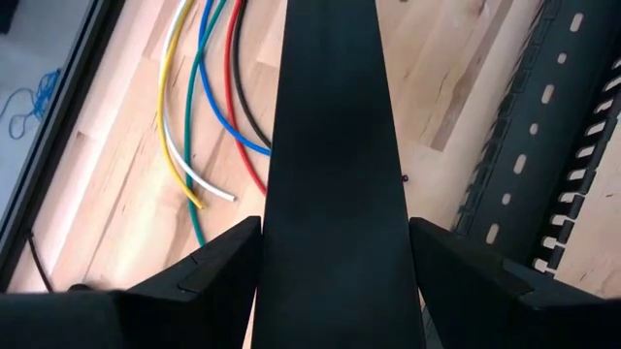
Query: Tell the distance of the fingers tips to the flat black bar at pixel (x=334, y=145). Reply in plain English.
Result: Distance from the claw tips to the flat black bar at pixel (x=334, y=145) is estimated at 3.1 cm.
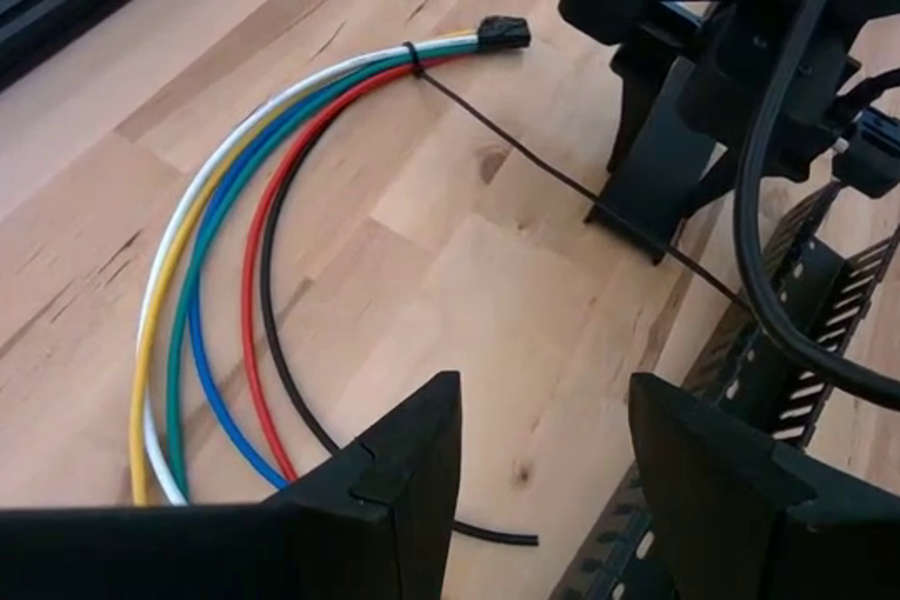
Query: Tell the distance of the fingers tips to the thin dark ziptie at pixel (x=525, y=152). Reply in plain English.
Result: Distance from the claw tips to the thin dark ziptie at pixel (x=525, y=152) is estimated at 24.6 cm.
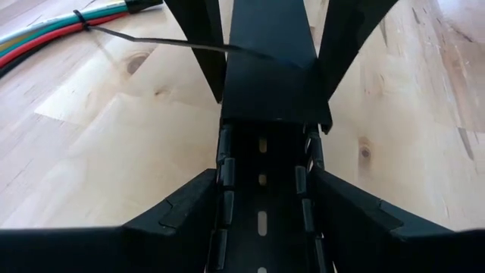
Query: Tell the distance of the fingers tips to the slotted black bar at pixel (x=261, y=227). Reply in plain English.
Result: Distance from the claw tips to the slotted black bar at pixel (x=261, y=227) is estimated at 2.2 cm.
